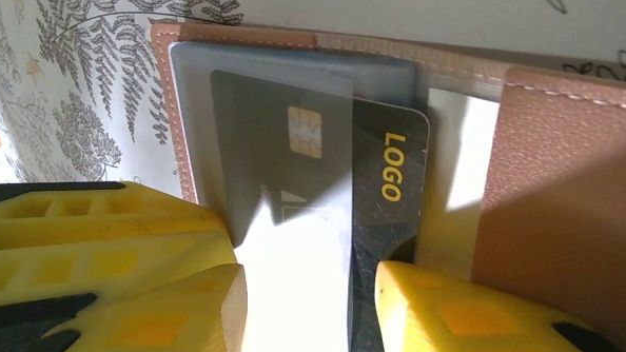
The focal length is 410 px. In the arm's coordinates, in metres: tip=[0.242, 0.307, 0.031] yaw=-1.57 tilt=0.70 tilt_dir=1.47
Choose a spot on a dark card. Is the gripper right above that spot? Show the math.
Dark card: pixel (389, 133)
Spot straight below the gripper: (343, 256)
Offset right in the image ~ 0.010 m
Offset up in the image ~ 0.035 m
Image right, in the arm's axes = (cos(yaw), sin(yaw)) = (cos(-1.57), sin(-1.57)) = (0.001, -1.000)
Image up, in the arm's axes = (-sin(yaw), cos(yaw)) = (1.000, 0.001)
Move = offset right * image right + offset up * image up = 0.010 * (0.001, -1.000) + 0.035 * (1.000, 0.001) = (0.035, -0.010) m
New position = tip + move = (0.242, 0.307) + (0.035, -0.010) = (0.277, 0.297) m
Length of the move = sqrt(0.035**2 + (-0.010)**2) = 0.036 m
Lined up (within 0.02 m)? 0.036 >= 0.02, so no
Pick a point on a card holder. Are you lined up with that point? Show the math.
Card holder: pixel (563, 210)
Spot straight below the gripper: (343, 256)
Offset right in the image ~ 0.042 m
Offset up in the image ~ 0.030 m
Image right, in the arm's axes = (cos(yaw), sin(yaw)) = (cos(-1.57), sin(-1.57)) = (0.001, -1.000)
Image up, in the arm's axes = (-sin(yaw), cos(yaw)) = (1.000, 0.001)
Move = offset right * image right + offset up * image up = 0.042 * (0.001, -1.000) + 0.030 * (1.000, 0.001) = (0.030, -0.042) m
New position = tip + move = (0.242, 0.307) + (0.030, -0.042) = (0.272, 0.265) m
Length of the move = sqrt(0.030**2 + (-0.042)**2) = 0.052 m
Lined up (within 0.02 m)? 0.052 >= 0.02, so no
